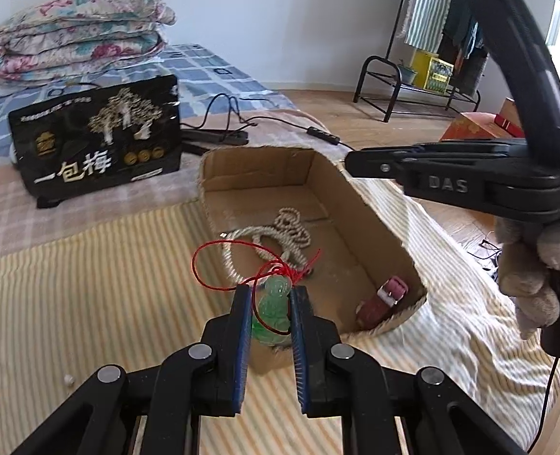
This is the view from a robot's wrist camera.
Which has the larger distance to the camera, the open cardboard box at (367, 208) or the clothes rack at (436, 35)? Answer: the clothes rack
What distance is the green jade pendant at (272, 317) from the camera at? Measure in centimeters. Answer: 11 cm
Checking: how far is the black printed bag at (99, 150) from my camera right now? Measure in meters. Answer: 0.32 m
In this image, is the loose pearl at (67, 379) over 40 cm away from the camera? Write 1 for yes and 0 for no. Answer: 0
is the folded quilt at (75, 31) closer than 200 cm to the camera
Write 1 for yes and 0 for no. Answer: 1
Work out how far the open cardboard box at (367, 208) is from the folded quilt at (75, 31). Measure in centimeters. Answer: 107 cm
